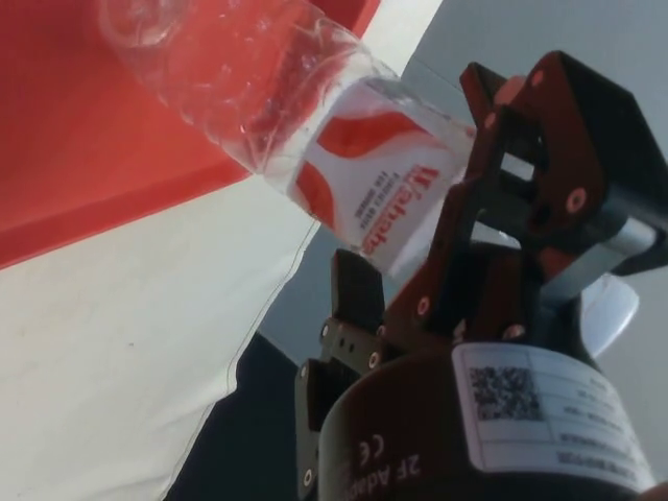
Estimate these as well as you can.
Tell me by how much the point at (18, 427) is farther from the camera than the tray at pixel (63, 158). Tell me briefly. The point at (18, 427) is farther by 153 mm.
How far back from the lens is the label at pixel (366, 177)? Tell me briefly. About 207 mm.
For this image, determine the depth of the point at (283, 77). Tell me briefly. The camera is 219 mm from the point at (283, 77).
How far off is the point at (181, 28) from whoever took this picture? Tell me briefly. Somewhere near 234 mm.
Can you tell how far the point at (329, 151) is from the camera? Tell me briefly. Roughly 212 mm.
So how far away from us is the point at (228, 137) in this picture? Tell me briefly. Roughly 236 mm from the viewpoint.
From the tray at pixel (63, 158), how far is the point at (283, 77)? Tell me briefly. I get 111 mm.
